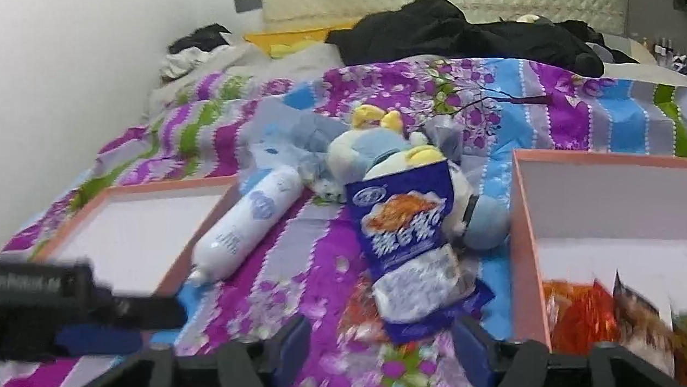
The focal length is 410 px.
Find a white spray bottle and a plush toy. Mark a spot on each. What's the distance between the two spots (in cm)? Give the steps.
White spray bottle: pixel (248, 229), depth ≈ 48.4 cm
Plush toy: pixel (403, 161), depth ≈ 44.8 cm
Offset in the image plane ≈ 20.5 cm
Depth offset = 48.4 − 44.8 = 3.6 cm
Distance = √(offset in the image plane² + depth offset²) = √(20.5² + 3.6²) = 20.8 cm
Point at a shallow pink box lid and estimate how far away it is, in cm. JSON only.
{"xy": [174, 265], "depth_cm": 44.2}
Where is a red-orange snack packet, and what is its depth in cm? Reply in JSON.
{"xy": [362, 308], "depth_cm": 39.9}
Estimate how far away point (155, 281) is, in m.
0.46
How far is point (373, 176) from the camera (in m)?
0.46
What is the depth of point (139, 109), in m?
1.58
